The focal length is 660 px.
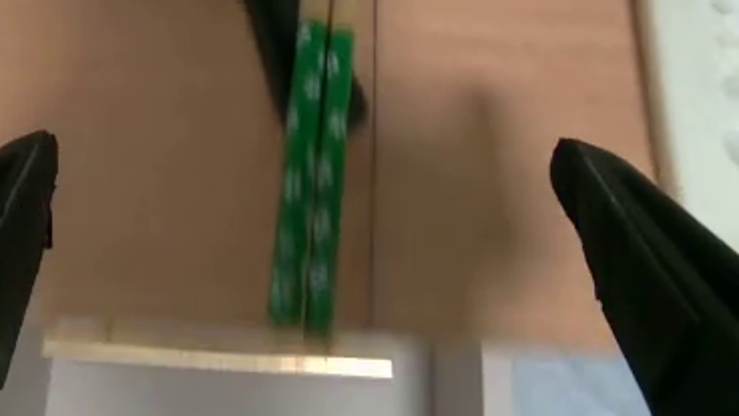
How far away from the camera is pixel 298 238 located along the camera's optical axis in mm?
154

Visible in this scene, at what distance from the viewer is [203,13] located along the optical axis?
0.177 m

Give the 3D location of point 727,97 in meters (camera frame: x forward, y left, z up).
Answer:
(0.187, -0.092, 0.029)

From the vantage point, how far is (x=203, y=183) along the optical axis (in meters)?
0.167

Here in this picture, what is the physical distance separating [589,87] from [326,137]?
80 mm

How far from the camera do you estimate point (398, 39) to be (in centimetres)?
18.4

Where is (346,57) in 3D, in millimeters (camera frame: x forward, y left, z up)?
(161, 6, 37)

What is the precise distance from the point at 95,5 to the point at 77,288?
0.256ft

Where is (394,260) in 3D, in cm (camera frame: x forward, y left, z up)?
(17.1, -0.6, -1.3)

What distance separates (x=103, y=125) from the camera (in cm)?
16.7

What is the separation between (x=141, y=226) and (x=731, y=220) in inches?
5.83

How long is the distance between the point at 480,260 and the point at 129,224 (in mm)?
90

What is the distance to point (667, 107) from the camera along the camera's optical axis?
7.36 inches

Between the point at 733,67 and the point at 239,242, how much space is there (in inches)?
5.44

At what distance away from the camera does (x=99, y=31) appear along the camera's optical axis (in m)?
0.170

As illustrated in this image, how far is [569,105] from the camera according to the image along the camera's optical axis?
0.189m

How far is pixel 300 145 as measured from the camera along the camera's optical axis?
156 mm
